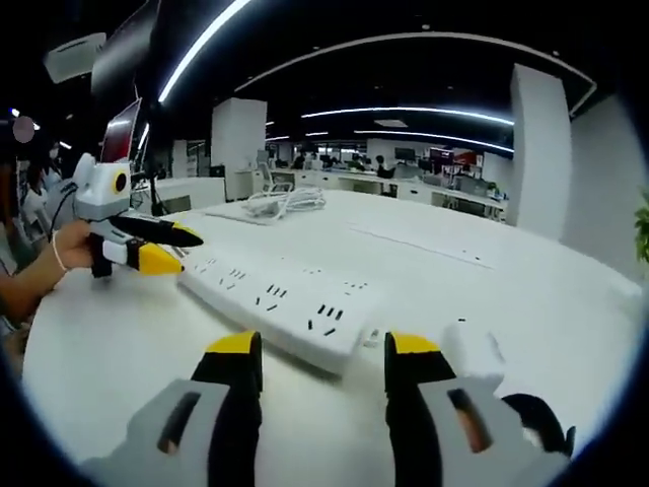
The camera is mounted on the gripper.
the small white charger at (x=472, y=352) camera depth	8cm
the spot at pixel (x=310, y=234) camera depth	38cm
the power strip at (x=284, y=297) camera depth	15cm
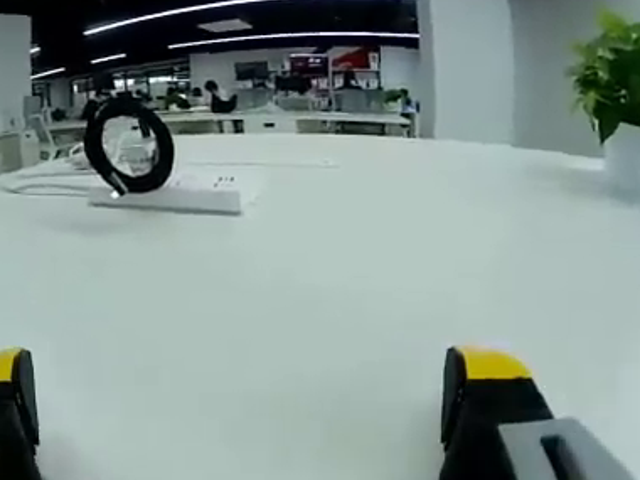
the spot at pixel (x=297, y=312) camera depth	19cm
the spot at pixel (x=63, y=280) camera depth	20cm
the desk at (x=344, y=305) camera depth	20cm
